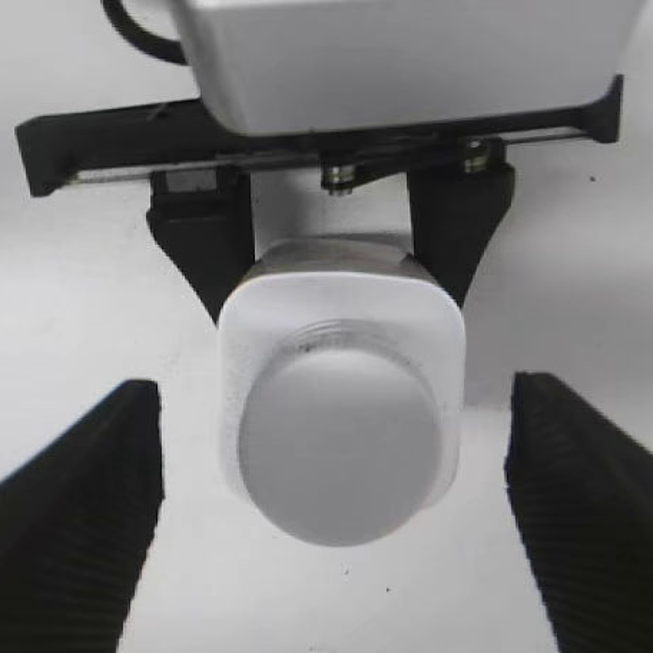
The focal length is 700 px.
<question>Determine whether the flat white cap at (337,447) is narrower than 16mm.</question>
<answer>no</answer>
